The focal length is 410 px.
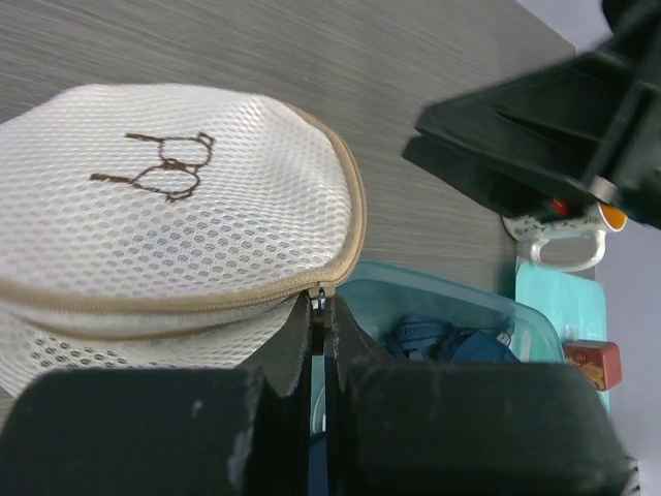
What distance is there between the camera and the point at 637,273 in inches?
27.94

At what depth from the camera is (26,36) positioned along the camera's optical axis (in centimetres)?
25.3

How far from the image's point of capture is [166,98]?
0.191 metres

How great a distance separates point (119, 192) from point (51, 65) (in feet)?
0.605

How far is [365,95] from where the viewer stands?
41.7cm

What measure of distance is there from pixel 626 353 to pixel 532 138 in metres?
0.730

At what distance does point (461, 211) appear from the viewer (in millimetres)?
487

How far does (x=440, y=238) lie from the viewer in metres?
0.460

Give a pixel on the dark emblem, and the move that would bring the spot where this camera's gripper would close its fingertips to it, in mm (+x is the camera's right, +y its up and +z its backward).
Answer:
(160, 166), offset (-62, 50, -6)

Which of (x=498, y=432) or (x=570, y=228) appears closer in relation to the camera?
(x=498, y=432)

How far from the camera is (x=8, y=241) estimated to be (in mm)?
125

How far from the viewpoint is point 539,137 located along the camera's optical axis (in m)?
0.184

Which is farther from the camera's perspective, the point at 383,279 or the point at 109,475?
the point at 383,279

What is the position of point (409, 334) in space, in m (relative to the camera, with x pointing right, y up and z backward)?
(0.075, -0.081, -0.390)

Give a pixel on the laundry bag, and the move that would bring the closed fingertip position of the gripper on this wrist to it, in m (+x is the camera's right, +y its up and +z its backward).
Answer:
(154, 207), offset (-0.059, 0.033, 0.007)

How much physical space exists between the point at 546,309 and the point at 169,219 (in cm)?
54.8

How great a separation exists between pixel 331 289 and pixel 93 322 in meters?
0.075

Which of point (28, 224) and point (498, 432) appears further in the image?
point (28, 224)

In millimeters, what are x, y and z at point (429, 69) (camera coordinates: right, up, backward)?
(117, 216, -483)
